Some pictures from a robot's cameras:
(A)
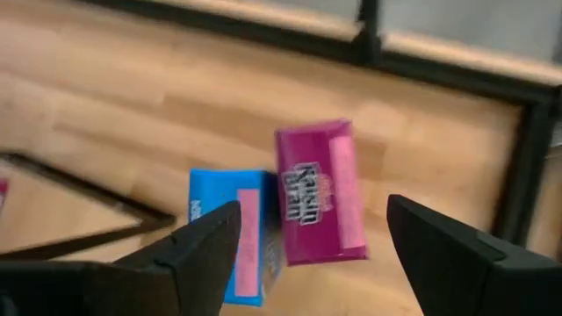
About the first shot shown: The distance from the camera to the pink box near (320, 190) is 5.6 inches.
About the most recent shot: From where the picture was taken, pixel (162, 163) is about 11.4 inches away.
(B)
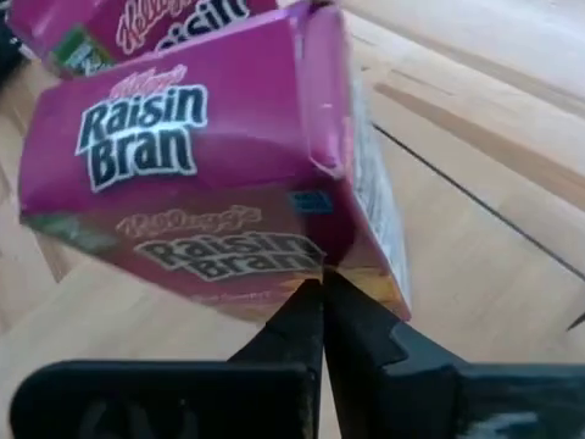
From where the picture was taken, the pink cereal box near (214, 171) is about 2.8 inches away.
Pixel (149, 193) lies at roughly 3.0 inches from the camera.
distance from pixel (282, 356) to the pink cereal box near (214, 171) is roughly 1.3 inches
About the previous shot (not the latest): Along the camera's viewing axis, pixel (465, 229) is 3.0 inches out.
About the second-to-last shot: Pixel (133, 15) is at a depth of 12.1 inches.
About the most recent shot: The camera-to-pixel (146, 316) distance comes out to 8.3 inches.
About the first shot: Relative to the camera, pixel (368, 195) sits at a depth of 10.3 inches.
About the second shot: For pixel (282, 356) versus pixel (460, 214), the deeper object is pixel (460, 214).
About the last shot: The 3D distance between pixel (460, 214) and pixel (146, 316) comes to 6.5 inches.
